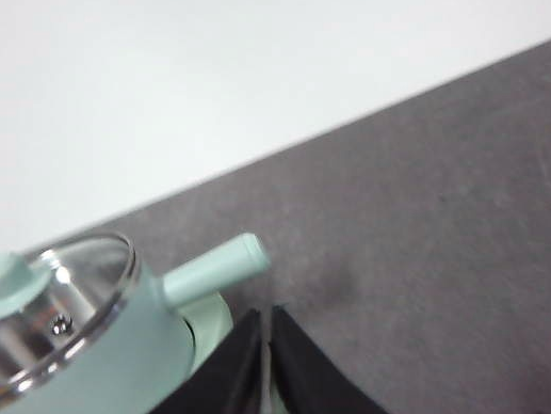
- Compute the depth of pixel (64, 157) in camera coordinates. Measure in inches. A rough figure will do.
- About 32 in.
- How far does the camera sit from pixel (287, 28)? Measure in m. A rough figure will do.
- About 0.70 m.
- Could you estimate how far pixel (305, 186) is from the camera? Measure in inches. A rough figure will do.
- About 25 in.
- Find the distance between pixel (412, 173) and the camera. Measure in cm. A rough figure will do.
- About 55 cm.
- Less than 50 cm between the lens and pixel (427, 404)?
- Yes.
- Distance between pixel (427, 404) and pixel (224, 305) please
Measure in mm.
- About 175 mm.
